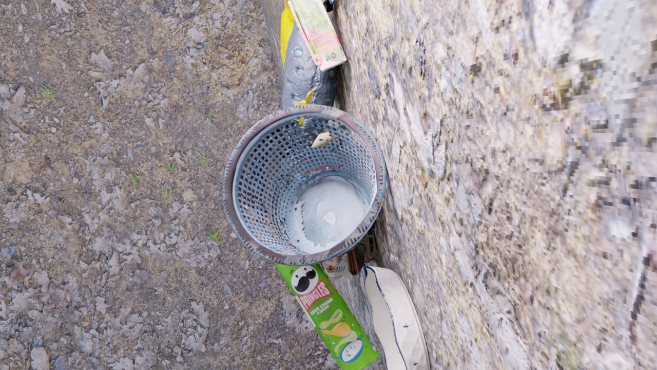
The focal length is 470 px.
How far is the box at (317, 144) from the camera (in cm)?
99.4
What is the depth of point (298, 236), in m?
0.904
